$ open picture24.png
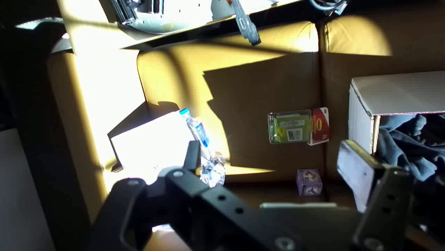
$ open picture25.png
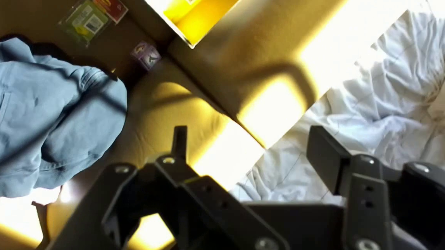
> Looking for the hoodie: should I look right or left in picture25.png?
Left.
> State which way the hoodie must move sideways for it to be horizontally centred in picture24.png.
Left.
